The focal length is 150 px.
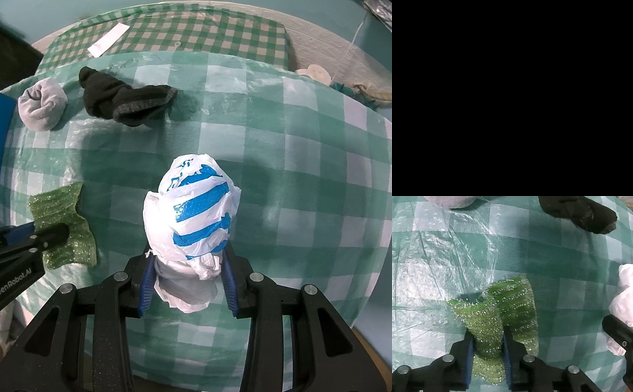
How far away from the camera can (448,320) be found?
114 mm

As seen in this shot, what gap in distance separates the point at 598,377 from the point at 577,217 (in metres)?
0.22

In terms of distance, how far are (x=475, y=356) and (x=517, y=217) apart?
118mm

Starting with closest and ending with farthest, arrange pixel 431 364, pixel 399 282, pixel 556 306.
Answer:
pixel 431 364
pixel 399 282
pixel 556 306

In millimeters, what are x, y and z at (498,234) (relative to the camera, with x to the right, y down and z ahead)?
(-10, -48, 112)

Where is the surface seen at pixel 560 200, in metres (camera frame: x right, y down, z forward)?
(0.043, -0.075, 0.101)

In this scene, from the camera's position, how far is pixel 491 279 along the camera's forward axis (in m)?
0.12

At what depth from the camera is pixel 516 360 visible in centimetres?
8.1

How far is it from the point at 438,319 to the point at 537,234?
0.363ft

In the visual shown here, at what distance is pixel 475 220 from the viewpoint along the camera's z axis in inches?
4.17

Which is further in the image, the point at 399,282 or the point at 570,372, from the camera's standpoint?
the point at 399,282

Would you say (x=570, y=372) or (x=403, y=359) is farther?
(x=403, y=359)

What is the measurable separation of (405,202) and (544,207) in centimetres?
12.0

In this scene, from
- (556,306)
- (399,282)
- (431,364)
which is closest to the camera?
(431,364)

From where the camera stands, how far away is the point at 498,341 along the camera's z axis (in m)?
0.10

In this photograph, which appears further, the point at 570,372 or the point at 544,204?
the point at 544,204

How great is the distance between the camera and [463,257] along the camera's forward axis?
0.11 meters

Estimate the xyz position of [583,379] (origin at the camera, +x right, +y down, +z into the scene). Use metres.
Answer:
(0.040, 0.044, 0.063)

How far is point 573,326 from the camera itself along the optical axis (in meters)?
0.14

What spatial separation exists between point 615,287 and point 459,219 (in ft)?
0.61

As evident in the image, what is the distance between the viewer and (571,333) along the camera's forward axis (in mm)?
145

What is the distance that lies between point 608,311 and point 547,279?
99mm

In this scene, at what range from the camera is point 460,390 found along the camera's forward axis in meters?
0.06
